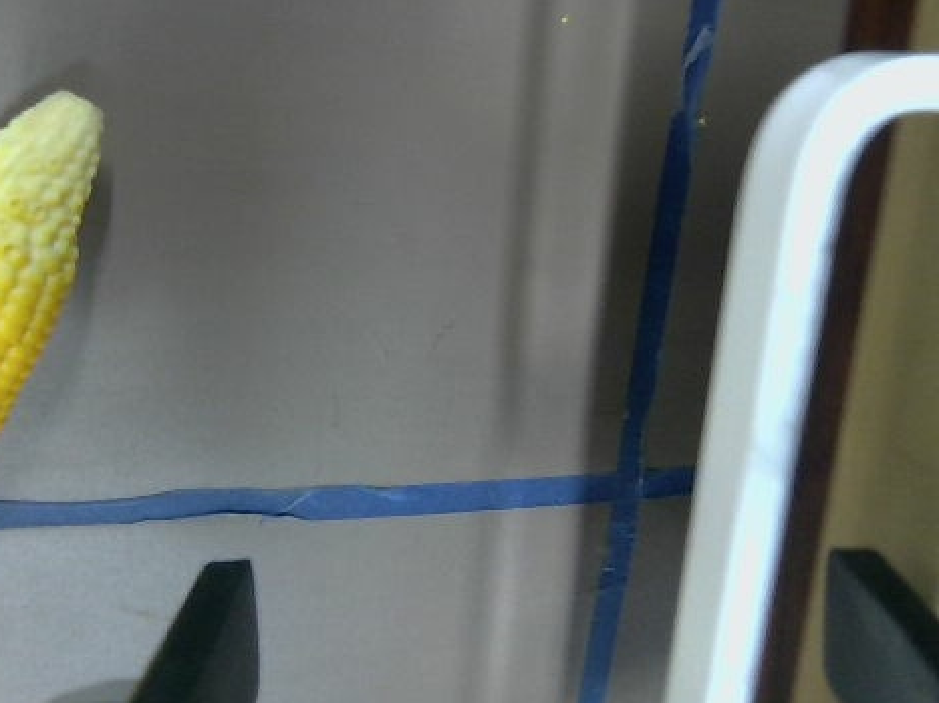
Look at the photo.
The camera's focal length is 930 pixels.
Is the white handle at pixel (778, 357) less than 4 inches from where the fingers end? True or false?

True

